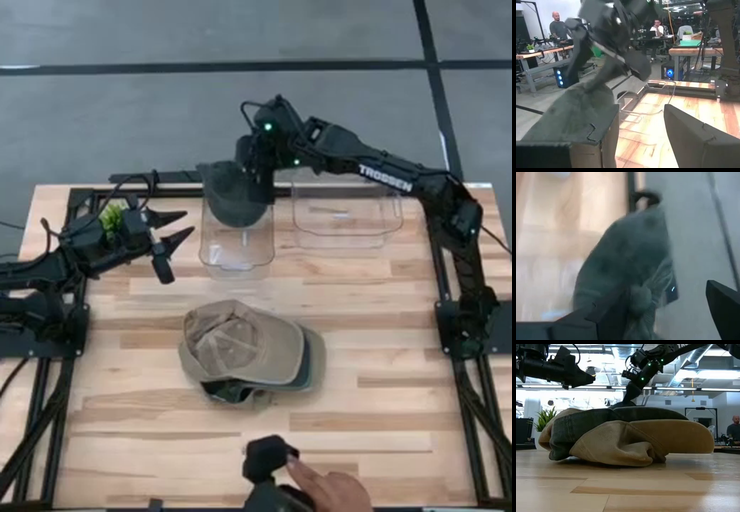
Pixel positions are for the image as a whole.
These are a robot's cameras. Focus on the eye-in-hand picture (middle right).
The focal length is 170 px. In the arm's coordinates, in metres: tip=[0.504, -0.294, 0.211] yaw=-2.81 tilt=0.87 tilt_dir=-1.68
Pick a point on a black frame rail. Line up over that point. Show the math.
Black frame rail: at (631, 180)
Where the gripper would land: (598, 312)
Gap right in the picture: about 0.034 m
Gap up in the picture: about 0.290 m
Picture right, in the arm's axes = (cos(yaw), sin(yaw)) = (cos(-2.81), sin(-2.81)) = (-0.946, -0.326)
Picture up, in the arm's axes = (-sin(yaw), cos(yaw)) = (0.326, -0.946)
Move = gap right * picture right + gap up * picture up = 0.034 * (-0.946, -0.326) + 0.290 * (0.326, -0.946) = (0.062, -0.285) m
Goal = tip + move = (0.504, -0.294) + (0.062, -0.285) = (0.566, -0.579) m
Distance to move = sqrt(0.062^2 + (-0.285)^2) = 0.292 m
Lined up before the move (within 0.02 m)? 0.292 >= 0.02, so no
